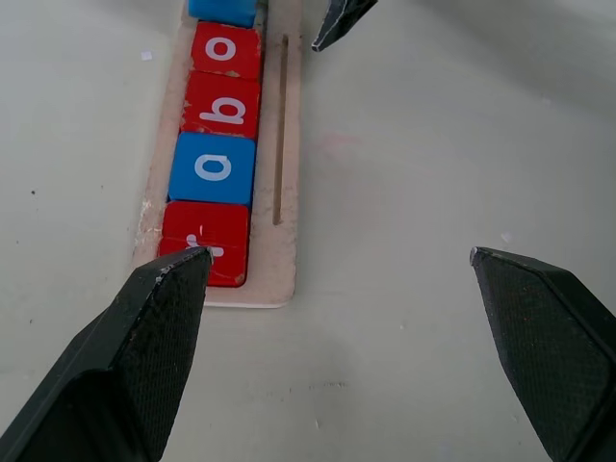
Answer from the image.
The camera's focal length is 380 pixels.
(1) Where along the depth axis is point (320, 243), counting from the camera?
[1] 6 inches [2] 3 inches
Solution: [1]
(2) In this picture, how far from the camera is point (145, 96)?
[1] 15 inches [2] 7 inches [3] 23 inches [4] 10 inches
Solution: [2]
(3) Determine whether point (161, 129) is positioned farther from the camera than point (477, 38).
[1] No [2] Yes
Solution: [1]
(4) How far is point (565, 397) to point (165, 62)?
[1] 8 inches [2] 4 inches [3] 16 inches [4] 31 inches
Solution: [1]
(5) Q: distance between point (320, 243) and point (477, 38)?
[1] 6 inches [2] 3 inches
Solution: [1]
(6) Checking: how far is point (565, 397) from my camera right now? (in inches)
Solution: 3 inches
